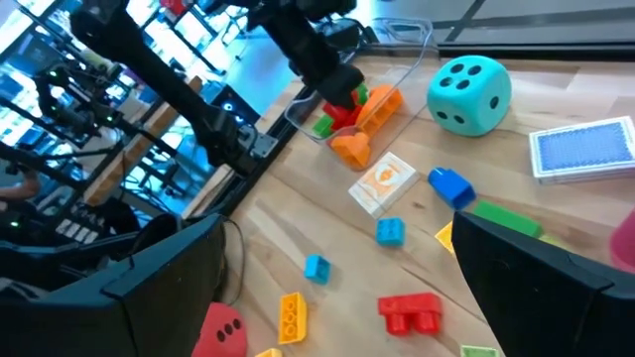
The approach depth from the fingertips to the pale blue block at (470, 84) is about 32 centimetres.
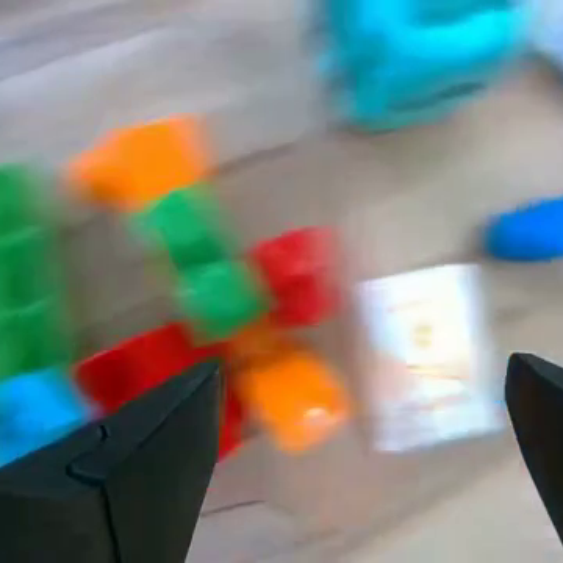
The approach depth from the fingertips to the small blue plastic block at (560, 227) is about 17 centimetres.
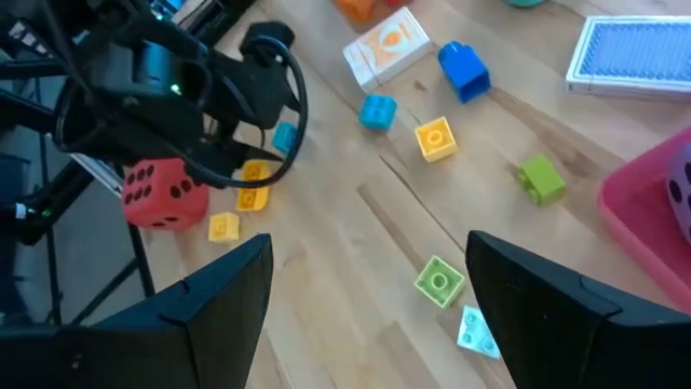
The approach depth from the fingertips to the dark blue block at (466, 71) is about 26 centimetres.
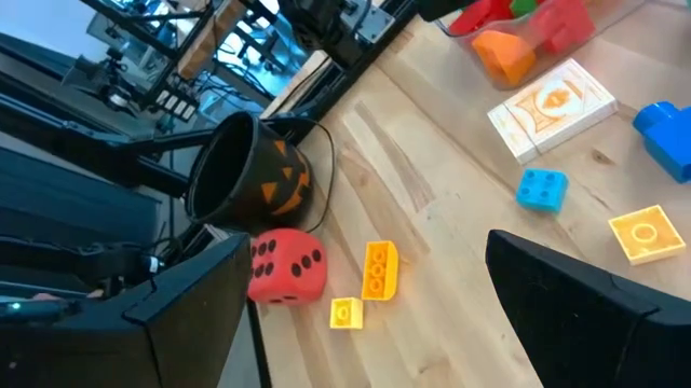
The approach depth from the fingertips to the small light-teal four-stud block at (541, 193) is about 19 centimetres.
